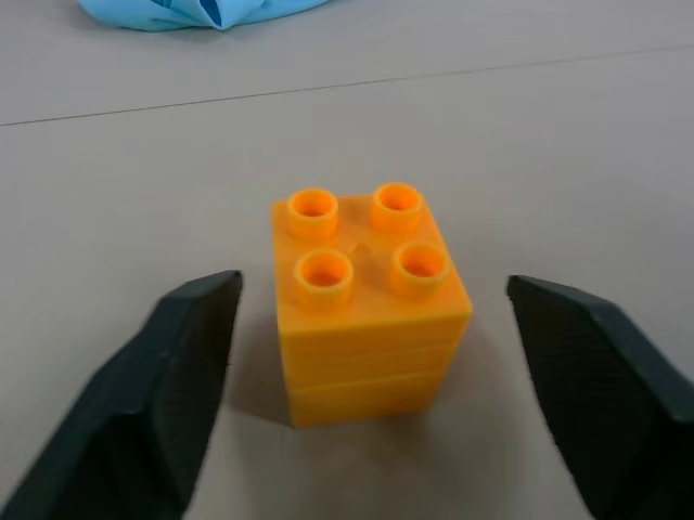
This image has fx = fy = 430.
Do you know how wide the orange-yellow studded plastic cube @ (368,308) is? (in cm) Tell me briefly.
The span of the orange-yellow studded plastic cube @ (368,308) from edge to edge is 3.4 cm.
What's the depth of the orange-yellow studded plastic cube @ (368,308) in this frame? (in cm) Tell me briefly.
The depth of the orange-yellow studded plastic cube @ (368,308) is 7.6 cm.
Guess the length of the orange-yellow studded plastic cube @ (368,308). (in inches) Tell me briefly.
Taking its longest dimension, the orange-yellow studded plastic cube @ (368,308) measures about 2.0 in.
